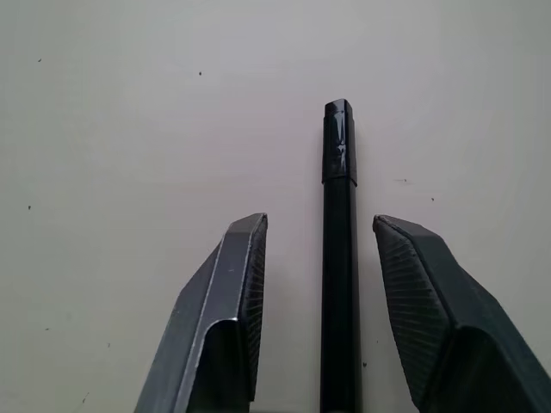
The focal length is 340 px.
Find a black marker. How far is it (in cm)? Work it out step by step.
Position in the image: (338, 284)
Opposite edges: (323, 255), (356, 255)
Span in the image = 356 - 323 = 33 px
Actual span: about 1.0 cm
Depth = focal length * actual span / span in the image = 340 * 1.0 / 33 = 10.3 cm
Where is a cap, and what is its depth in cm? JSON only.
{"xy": [338, 142], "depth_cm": 11.6}
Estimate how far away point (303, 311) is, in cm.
10.8
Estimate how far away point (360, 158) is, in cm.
12.5
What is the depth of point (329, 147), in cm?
11.7
